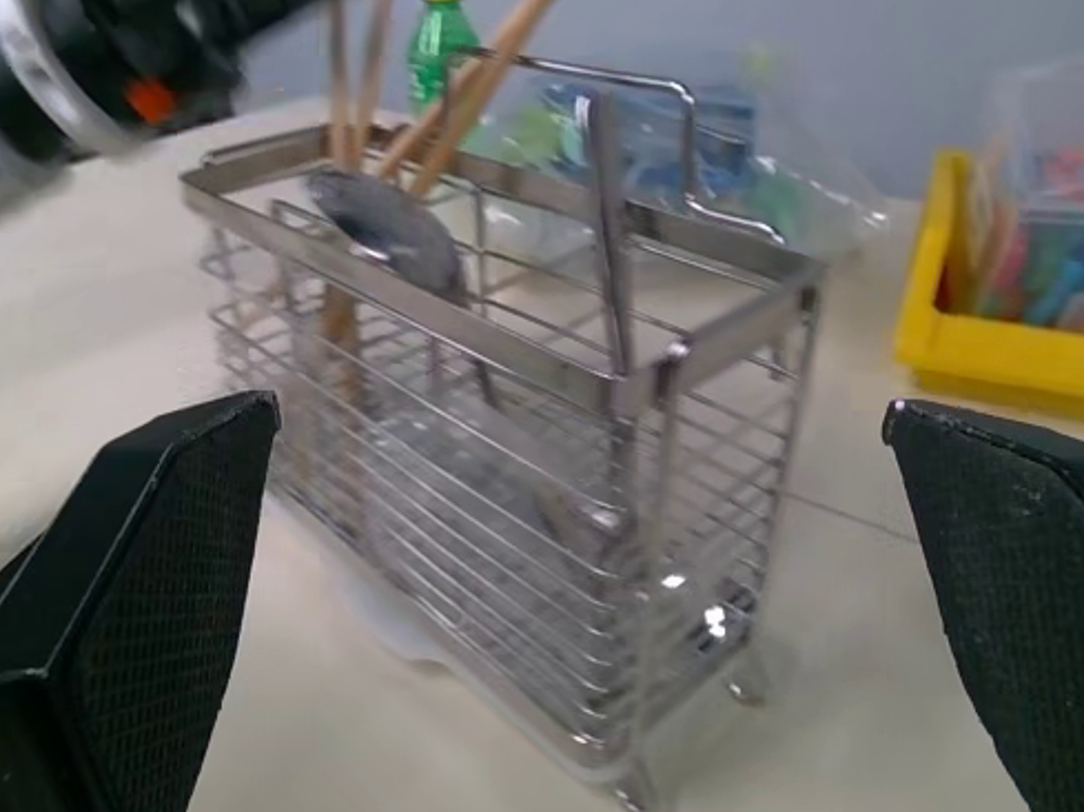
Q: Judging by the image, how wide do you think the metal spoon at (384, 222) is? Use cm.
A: 1.9 centimeters
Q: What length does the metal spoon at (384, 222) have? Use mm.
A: 46 millimeters
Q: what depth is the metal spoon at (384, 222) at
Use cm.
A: 22.5 centimeters
